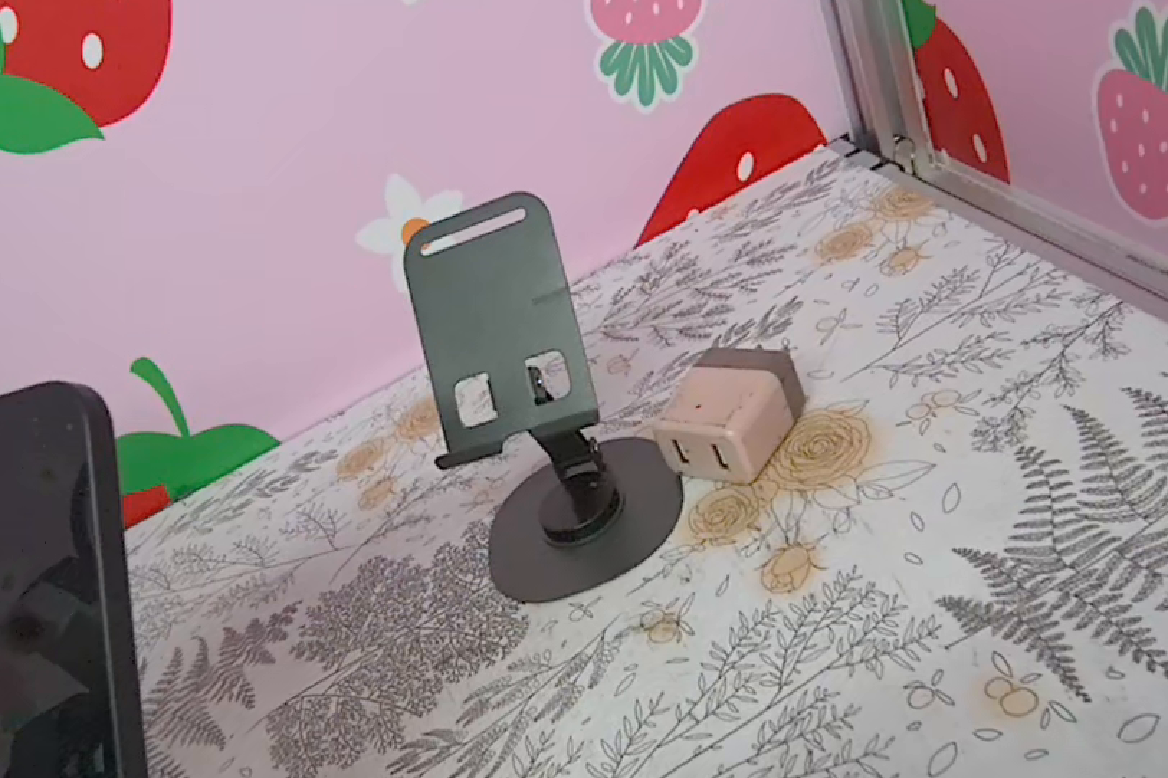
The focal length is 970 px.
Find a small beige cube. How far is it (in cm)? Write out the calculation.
Position in the image: (725, 424)
Opposite edges: (689, 473), (774, 350)
Apparent size = √((774 - 689)² + (473 - 350)²) = 150 px
Actual size ≈ 5.4 cm
Distance = focal length · actual size / apparent size = 970 · 5.4 / 150 = 34.9 cm
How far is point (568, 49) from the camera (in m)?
0.538
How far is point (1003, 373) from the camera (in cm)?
34.4
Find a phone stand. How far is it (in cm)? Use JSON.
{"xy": [591, 514], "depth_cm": 37.5}
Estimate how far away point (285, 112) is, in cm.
52.0
